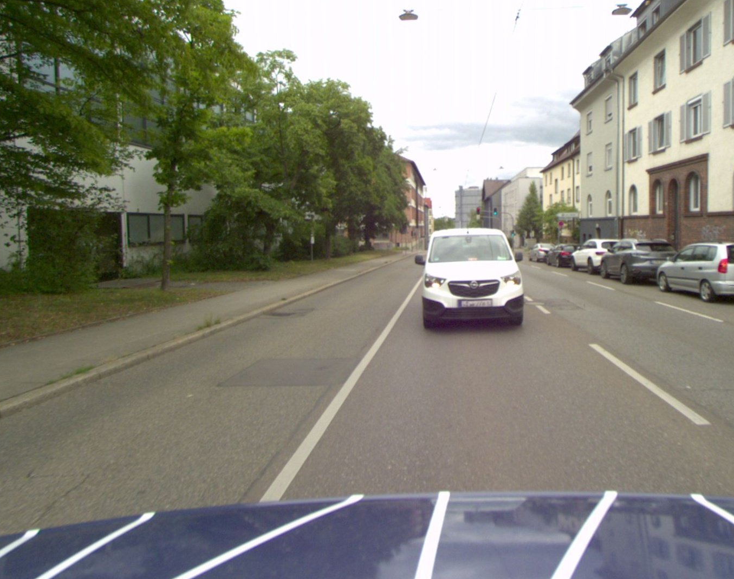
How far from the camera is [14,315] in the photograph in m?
10.3

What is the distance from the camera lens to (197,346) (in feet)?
29.2

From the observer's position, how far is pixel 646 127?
23304 millimetres

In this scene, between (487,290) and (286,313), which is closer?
(487,290)

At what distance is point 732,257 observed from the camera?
455 inches

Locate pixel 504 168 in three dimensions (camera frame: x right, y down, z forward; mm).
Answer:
(13212, -11437, 44281)

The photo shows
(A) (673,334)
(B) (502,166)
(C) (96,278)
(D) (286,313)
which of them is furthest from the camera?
(B) (502,166)

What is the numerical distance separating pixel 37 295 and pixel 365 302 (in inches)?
309

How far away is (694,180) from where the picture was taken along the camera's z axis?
19.1 m

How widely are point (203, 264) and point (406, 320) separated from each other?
13.9 meters

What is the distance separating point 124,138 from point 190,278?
721 centimetres

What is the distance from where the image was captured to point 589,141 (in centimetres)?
3348

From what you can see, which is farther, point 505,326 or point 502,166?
point 502,166

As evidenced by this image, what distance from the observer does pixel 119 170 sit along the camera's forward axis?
11233 millimetres

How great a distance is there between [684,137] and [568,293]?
1153 cm

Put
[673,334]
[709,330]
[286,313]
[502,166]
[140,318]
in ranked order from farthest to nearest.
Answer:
[502,166] > [286,313] > [140,318] > [709,330] > [673,334]

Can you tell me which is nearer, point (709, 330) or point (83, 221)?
point (709, 330)

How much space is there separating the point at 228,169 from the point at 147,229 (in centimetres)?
473

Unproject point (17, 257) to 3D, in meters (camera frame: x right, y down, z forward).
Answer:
(-9.67, -1.00, 15.80)

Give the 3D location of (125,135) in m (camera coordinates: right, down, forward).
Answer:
(-5.83, -3.89, 13.09)

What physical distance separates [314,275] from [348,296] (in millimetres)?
8116

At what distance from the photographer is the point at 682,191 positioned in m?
19.7

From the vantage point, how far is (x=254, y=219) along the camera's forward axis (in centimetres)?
2393
